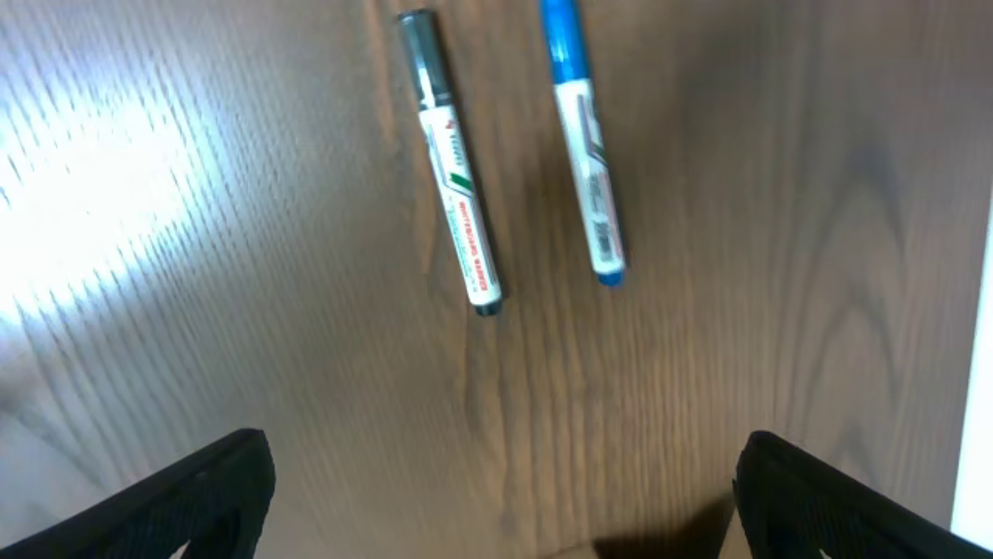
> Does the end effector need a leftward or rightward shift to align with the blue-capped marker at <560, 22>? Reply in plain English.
From the hand's current position, the blue-capped marker at <560, 22> is to the right.
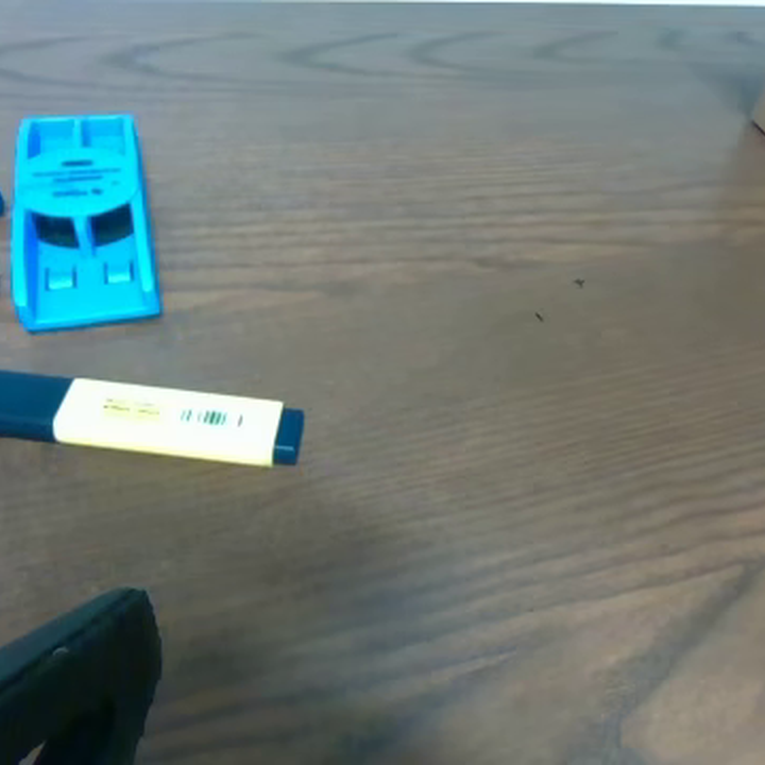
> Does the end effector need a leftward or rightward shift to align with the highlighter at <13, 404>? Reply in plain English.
From the hand's current position, the highlighter at <13, 404> is to the left.
